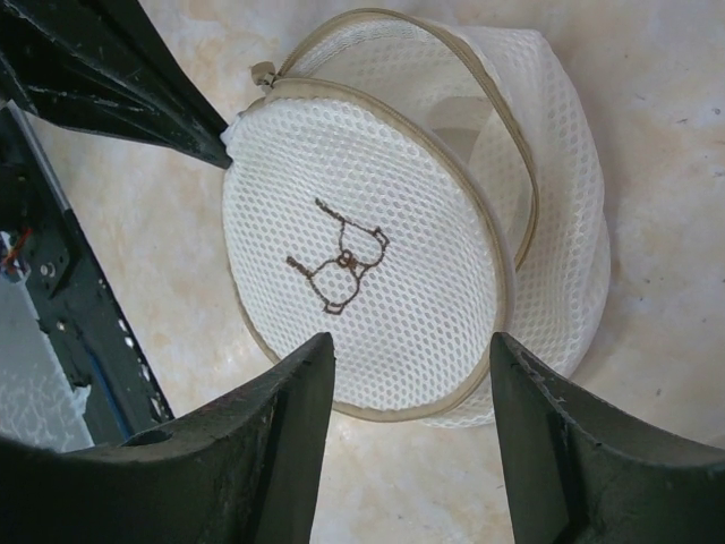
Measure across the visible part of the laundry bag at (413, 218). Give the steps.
Actual size ≈ 17.9 cm
Edge pixels: (223, 218), (603, 218)
Size in the image = 603 − 223 = 380 px
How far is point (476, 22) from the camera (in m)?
0.235
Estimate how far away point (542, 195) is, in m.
0.200
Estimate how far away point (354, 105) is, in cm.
18.1
